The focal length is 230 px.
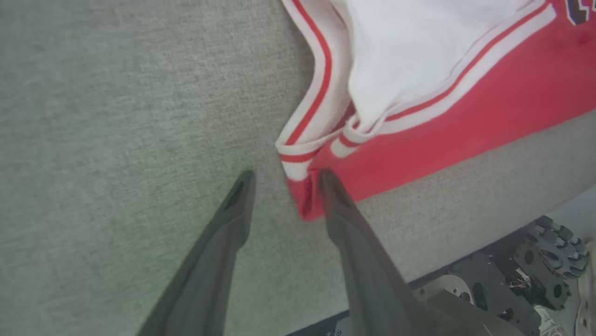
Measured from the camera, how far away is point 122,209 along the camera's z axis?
9.8cm

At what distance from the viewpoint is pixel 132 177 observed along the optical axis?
0.323 ft

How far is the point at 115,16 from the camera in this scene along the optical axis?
0.10 m

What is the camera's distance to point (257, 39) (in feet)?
0.36

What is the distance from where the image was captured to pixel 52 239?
0.09 m

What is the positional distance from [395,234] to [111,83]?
16.3 cm

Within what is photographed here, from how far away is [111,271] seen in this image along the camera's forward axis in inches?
3.86

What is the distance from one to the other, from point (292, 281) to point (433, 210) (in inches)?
3.64

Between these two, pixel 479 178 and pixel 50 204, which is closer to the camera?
pixel 50 204

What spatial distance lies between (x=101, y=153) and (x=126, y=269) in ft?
0.17

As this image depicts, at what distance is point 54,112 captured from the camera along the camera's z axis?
92 mm

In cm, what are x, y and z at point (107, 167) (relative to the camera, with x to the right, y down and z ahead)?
(-8.3, 0.3, 9.6)

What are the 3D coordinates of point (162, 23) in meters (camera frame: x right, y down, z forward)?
(-0.062, -0.063, 0.102)

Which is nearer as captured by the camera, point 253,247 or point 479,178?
point 253,247

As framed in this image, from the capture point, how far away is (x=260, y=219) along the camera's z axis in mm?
112

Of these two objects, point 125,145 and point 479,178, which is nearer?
point 125,145

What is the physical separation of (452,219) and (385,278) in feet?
0.36

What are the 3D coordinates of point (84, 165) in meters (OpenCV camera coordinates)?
(-0.092, 0.002, 0.094)

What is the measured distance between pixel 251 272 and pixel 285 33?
0.12 metres

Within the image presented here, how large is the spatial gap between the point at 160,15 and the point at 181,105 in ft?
0.14

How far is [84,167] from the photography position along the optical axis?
94mm
